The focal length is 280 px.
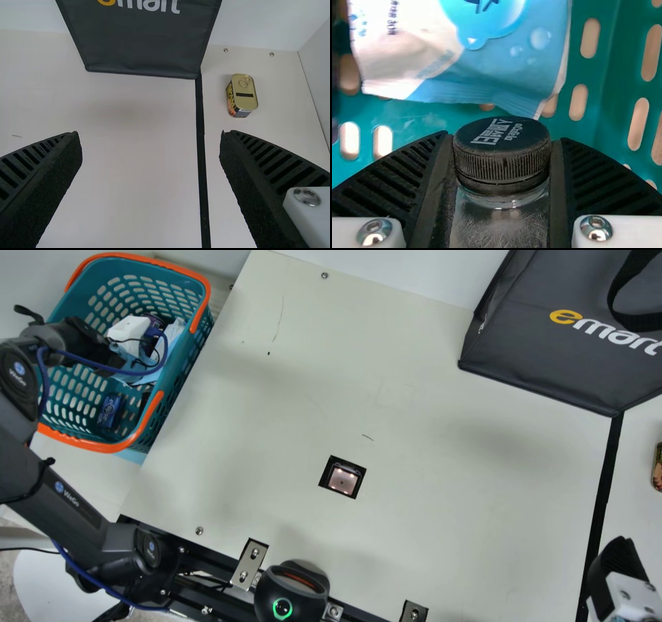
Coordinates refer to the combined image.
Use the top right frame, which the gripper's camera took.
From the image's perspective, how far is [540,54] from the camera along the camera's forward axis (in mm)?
115

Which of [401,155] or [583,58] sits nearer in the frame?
[401,155]

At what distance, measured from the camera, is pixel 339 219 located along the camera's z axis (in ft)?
0.237

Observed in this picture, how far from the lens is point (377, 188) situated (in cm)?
9.2

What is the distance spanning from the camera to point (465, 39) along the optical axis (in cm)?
11.1

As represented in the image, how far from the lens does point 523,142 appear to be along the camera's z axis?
0.109m

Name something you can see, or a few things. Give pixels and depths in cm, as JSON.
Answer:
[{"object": "coffee bottle", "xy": [500, 213], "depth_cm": 11.0}]

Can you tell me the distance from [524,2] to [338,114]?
0.376 ft

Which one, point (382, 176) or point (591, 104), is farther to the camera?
point (591, 104)

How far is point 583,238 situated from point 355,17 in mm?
102

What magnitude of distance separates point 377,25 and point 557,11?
67mm

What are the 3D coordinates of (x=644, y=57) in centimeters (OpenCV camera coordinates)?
(7.1, -3.2, 12.9)

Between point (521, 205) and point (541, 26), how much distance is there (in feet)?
0.234

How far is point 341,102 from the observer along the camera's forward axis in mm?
155

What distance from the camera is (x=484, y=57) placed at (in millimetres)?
114

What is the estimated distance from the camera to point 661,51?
0.388 ft

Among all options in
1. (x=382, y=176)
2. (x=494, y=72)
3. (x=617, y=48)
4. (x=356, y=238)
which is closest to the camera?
(x=356, y=238)

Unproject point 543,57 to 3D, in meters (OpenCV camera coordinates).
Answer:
(0.019, -0.028, 0.116)
